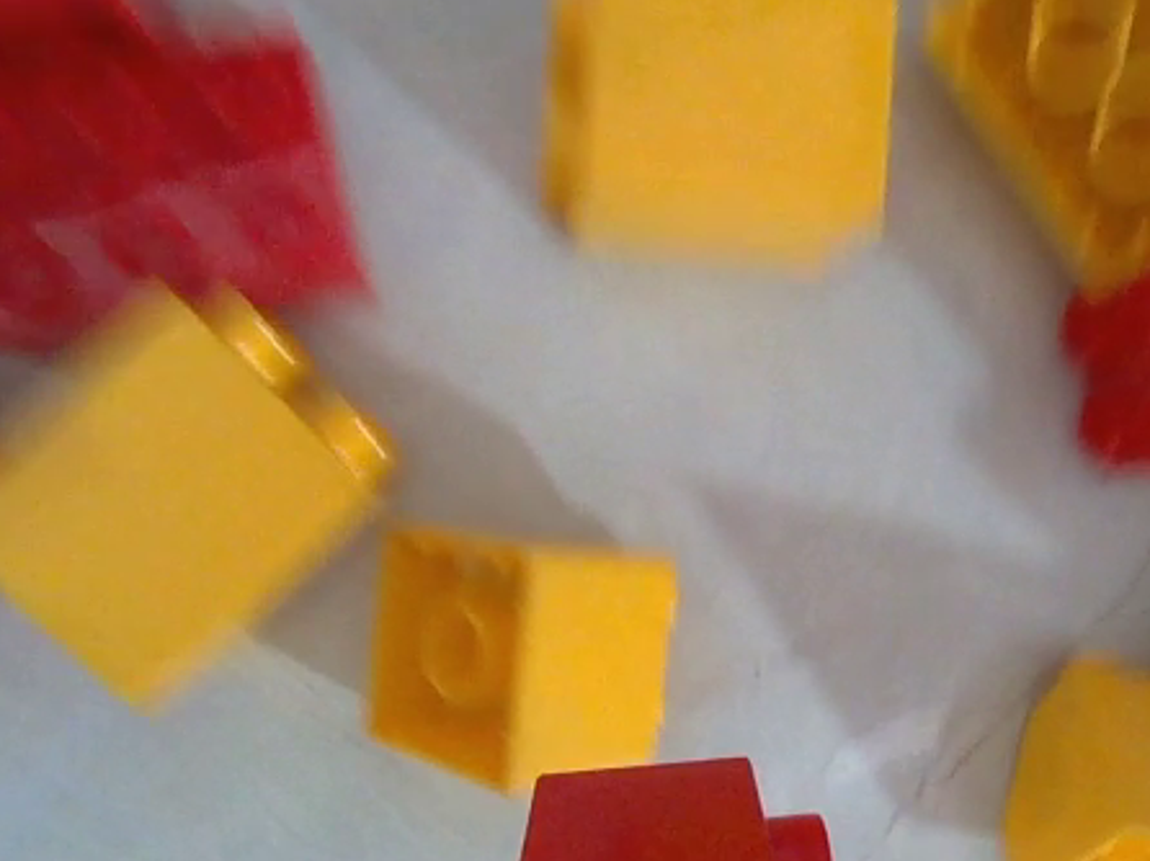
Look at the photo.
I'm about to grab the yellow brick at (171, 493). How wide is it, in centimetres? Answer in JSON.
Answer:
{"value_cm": 4.4}
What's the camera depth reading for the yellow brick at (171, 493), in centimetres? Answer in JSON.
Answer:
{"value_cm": 11.7}
